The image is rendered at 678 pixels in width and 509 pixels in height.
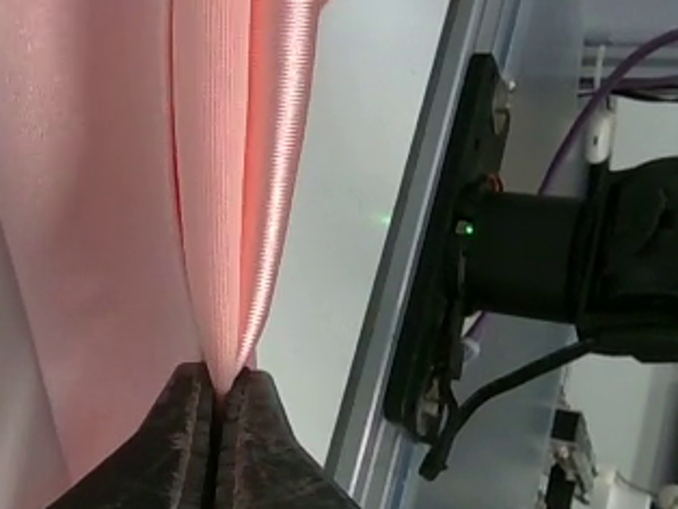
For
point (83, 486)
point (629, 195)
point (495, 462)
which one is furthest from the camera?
point (495, 462)

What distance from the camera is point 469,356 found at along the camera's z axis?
0.500 m

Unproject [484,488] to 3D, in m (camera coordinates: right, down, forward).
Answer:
(0.102, 0.166, 0.602)

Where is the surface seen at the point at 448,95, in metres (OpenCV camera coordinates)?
(0.051, -0.076, 0.415)

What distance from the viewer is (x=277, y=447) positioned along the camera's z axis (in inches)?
3.95

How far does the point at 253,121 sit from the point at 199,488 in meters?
0.059

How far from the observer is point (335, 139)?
30.3cm

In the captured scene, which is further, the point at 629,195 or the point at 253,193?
the point at 629,195

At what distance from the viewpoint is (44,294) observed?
168 mm

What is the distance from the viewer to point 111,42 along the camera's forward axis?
0.516 ft

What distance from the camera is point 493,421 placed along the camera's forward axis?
0.597 m

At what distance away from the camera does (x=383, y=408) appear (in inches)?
15.12

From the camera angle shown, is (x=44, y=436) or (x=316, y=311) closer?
(x=44, y=436)

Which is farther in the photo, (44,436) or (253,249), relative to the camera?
(44,436)

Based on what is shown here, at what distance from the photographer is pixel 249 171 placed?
0.129m

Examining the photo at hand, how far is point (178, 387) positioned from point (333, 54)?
19.0 cm

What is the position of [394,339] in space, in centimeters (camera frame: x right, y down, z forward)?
(2.4, 3.9, 38.6)

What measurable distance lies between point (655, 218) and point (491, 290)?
81 millimetres

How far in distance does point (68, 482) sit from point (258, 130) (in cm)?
10.4

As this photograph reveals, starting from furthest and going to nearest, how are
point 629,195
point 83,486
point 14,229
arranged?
1. point 629,195
2. point 14,229
3. point 83,486

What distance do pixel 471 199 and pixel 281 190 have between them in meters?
0.295

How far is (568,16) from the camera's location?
0.653 meters

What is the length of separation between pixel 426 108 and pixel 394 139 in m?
0.047
